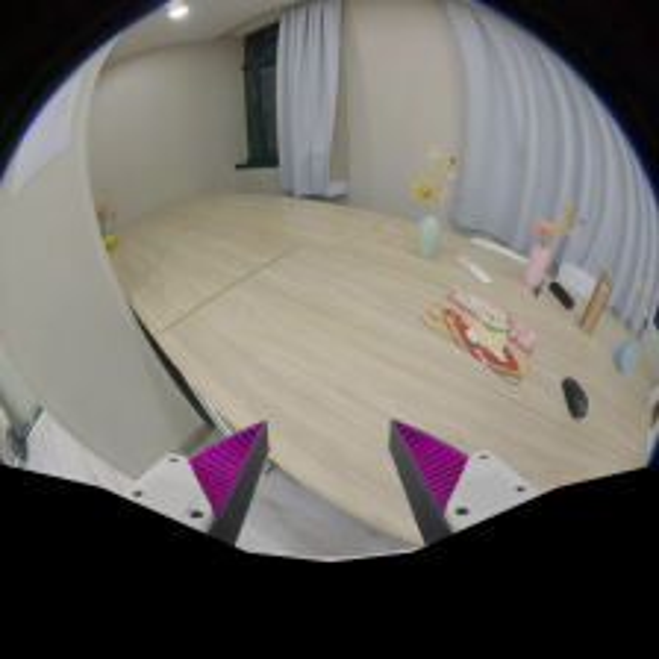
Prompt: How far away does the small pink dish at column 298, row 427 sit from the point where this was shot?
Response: Not in the image

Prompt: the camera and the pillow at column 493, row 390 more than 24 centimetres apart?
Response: Not in view

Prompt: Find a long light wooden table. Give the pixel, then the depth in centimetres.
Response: column 280, row 295, 59.0 centimetres

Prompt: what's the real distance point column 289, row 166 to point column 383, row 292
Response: Roughly 132.5 centimetres

